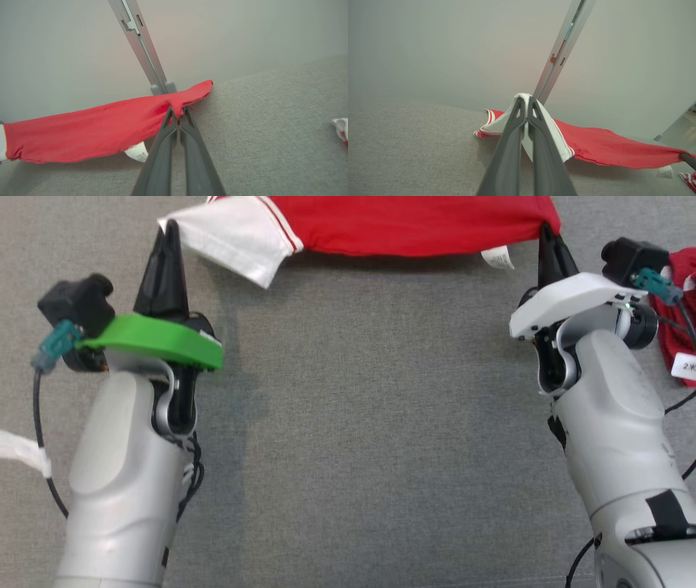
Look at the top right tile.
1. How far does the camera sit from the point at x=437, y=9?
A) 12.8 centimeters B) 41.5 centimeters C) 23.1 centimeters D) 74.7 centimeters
B)
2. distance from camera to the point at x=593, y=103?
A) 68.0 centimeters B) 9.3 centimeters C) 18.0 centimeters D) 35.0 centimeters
A)
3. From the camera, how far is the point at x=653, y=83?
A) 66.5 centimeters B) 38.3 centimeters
A)
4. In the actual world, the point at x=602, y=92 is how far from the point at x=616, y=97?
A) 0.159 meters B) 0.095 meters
B)
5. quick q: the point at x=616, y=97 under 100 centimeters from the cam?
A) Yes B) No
A)
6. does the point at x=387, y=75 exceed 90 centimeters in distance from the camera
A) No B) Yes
A)
